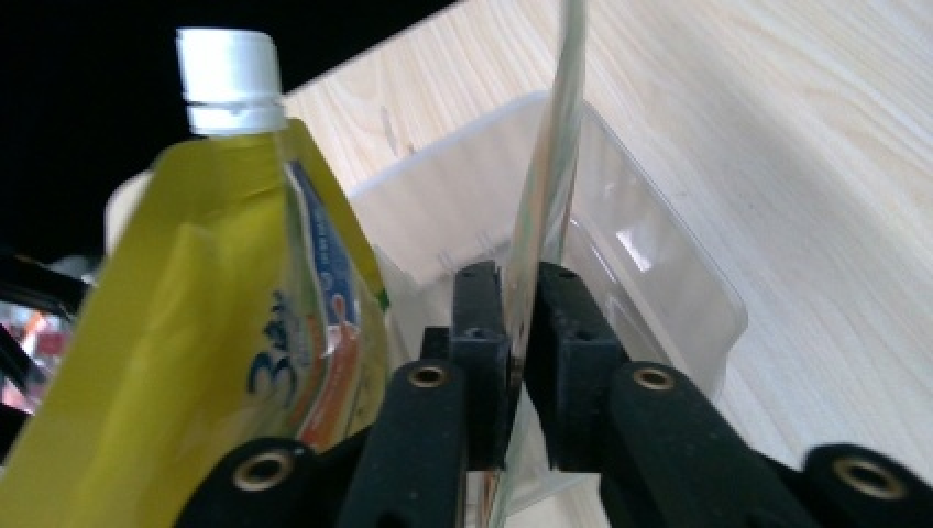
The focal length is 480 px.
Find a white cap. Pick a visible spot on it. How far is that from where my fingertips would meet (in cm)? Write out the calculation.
Where the fingertips would meet: pixel (503, 292), depth ≈ 11.2 cm
White cap: pixel (227, 60), depth ≈ 10.3 cm
Forward = object depth - fingertip depth = 10.3 - 11.2 = -0.9 cm
Right of the fingertips ≈ -6.0 cm
Down from the fingertips ≈ -5.1 cm
Total distance = √(forward² + right² + down²) = √((-0.9)² + (-6.0)² + (-5.1)²) = 7.9 cm
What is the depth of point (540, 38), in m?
0.340
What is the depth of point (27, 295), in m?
1.152
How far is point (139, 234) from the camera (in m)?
0.085
